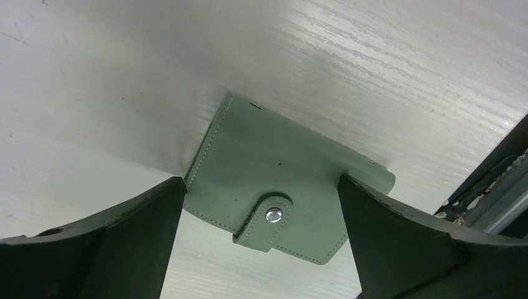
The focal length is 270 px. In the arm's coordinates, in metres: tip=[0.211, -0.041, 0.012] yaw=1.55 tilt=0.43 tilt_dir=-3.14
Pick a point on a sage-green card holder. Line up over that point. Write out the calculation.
Sage-green card holder: at (266, 170)
Where the gripper would land: (259, 176)
Gap right in the picture ~ 0.004 m
Gap up in the picture ~ 0.004 m
Picture right, in the arm's axes = (cos(yaw), sin(yaw)) = (cos(1.55), sin(1.55)) = (0.021, 1.000)
Picture up, in the arm's axes = (-sin(yaw), cos(yaw)) = (-1.000, 0.021)
Move = gap right * picture right + gap up * picture up = 0.004 * (0.021, 1.000) + 0.004 * (-1.000, 0.021) = (-0.004, 0.004) m
New position = tip + move = (0.211, -0.041) + (-0.004, 0.004) = (0.207, -0.037) m
Distance to move = sqrt((-0.004)**2 + 0.004**2) = 0.006 m
Lined up already (within 0.02 m)? 0.006 < 0.02, so yes
